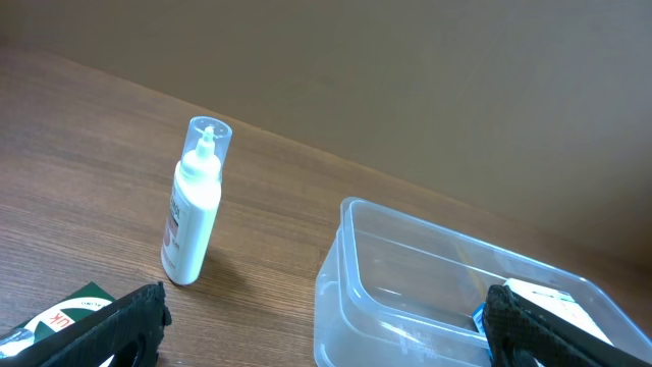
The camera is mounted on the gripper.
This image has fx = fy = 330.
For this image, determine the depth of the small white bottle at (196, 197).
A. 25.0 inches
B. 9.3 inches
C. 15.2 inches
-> B. 9.3 inches
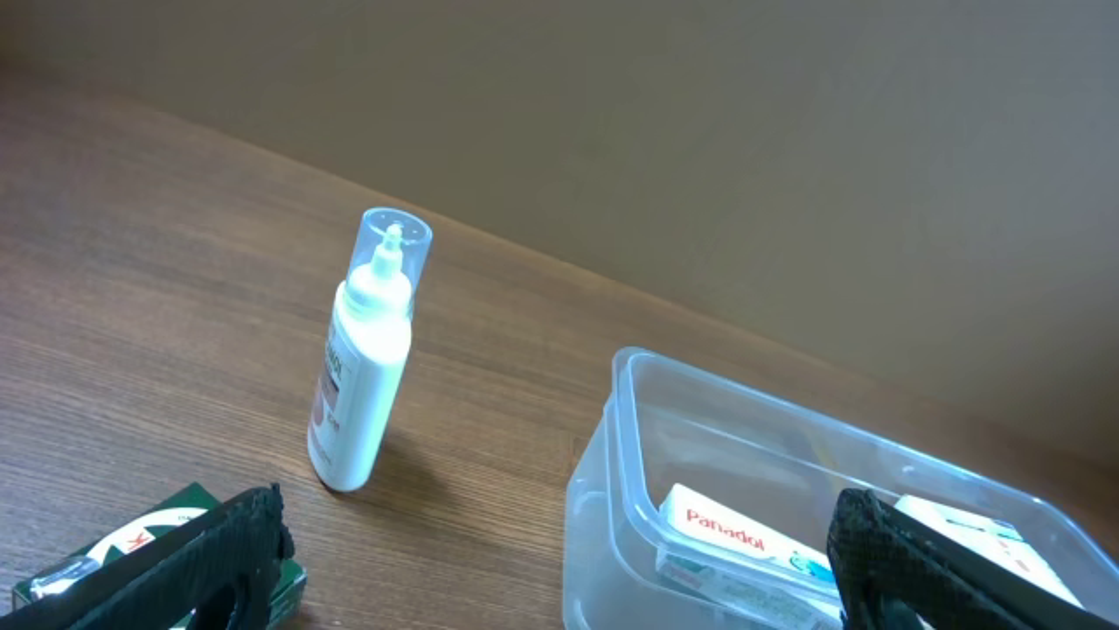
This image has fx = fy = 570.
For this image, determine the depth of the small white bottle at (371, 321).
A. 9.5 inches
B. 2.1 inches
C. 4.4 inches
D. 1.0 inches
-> A. 9.5 inches
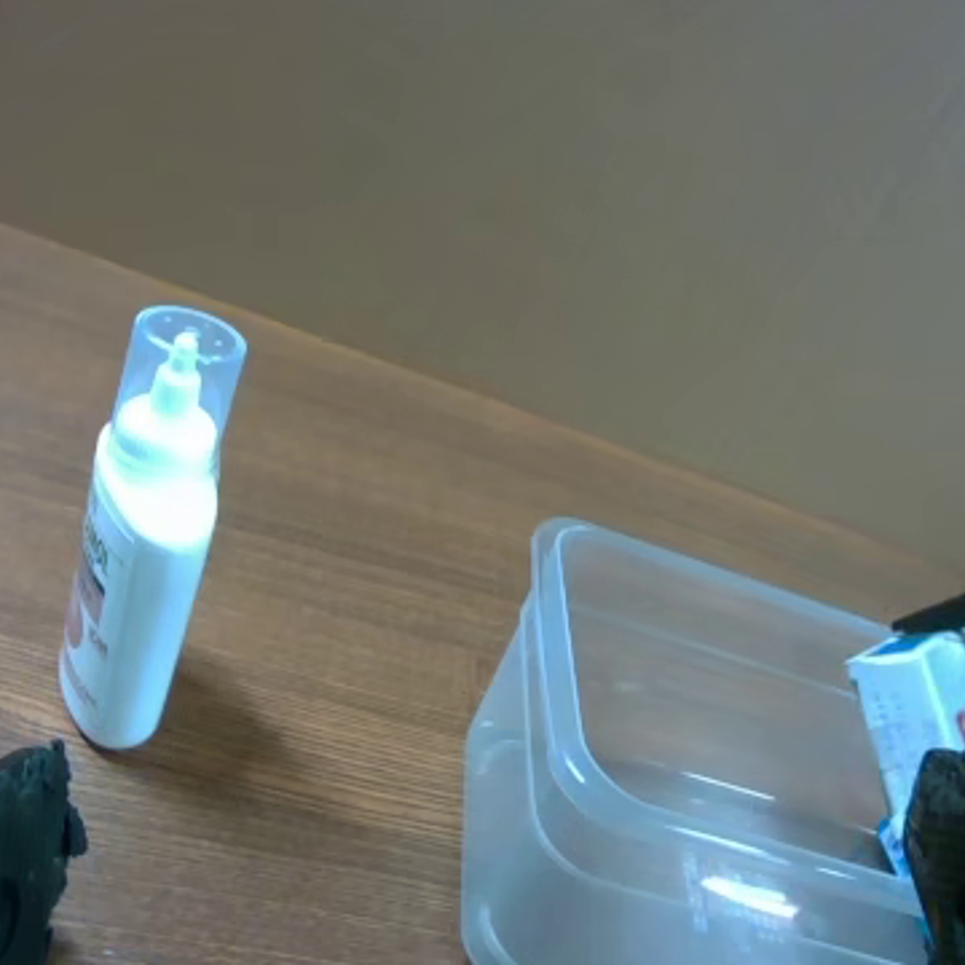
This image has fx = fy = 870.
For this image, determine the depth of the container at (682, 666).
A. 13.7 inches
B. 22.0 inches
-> A. 13.7 inches
